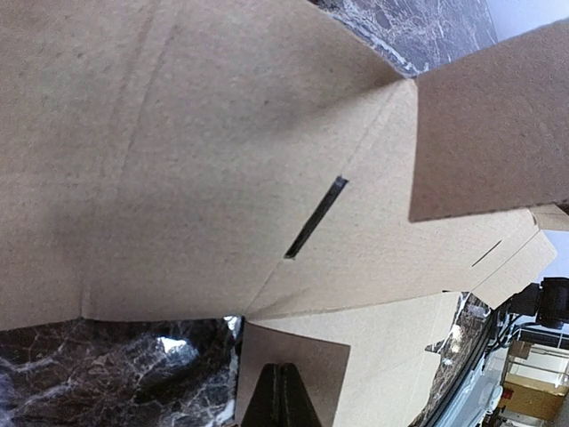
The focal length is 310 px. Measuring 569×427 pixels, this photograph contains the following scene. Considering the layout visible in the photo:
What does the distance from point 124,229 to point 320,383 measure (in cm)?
7.1

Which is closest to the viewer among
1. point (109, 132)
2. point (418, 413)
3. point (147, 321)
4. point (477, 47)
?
point (109, 132)

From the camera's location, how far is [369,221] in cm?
10.7

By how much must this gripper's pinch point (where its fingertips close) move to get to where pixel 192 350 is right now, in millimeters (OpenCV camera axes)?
(-31, -8, 0)

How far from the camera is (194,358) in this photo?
93 millimetres

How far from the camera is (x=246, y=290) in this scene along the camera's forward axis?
0.10 metres

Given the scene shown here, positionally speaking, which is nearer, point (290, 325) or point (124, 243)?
point (124, 243)

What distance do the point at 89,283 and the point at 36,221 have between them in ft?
0.07

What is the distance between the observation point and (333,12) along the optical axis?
0.12m

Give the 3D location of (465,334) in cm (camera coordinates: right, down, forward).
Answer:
(21.8, 13.9, 28.7)

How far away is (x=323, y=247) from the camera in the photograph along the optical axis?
0.340 ft

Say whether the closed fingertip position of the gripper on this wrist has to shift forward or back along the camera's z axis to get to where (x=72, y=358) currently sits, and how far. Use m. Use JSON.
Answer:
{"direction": "back", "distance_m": 0.024}

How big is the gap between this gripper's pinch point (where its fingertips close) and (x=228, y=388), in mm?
26

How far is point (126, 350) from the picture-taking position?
79mm

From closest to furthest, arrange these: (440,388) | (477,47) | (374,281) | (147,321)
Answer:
(147,321) → (374,281) → (440,388) → (477,47)

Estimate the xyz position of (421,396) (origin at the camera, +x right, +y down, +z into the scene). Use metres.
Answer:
(0.133, 0.166, 0.224)

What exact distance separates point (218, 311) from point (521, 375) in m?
4.98

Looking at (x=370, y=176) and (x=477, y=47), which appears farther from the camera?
(x=477, y=47)

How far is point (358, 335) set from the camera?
14.5 cm

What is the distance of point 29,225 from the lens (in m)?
0.06

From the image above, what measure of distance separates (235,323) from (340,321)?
55 mm

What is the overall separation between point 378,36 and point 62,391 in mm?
216

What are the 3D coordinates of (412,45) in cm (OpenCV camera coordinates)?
(9.3, -11.6, 17.4)

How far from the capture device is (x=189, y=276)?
85mm

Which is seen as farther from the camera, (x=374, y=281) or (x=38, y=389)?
(x=374, y=281)

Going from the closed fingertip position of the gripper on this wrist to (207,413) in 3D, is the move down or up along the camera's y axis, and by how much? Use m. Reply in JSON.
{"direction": "down", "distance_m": 0.021}

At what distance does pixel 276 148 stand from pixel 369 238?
0.06 meters
